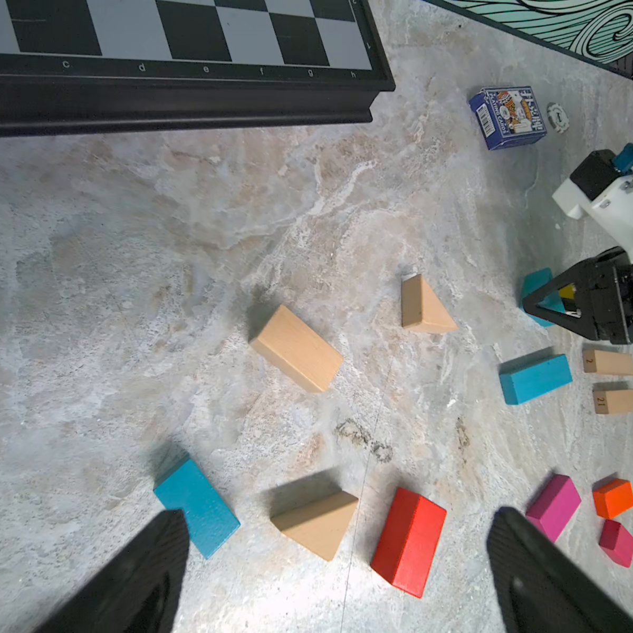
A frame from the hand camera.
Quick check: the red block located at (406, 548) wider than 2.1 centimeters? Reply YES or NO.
YES
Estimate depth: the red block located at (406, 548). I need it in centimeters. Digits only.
25.2
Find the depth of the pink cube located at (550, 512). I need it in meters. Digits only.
0.334
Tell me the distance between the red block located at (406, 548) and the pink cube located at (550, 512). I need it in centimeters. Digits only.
17.4
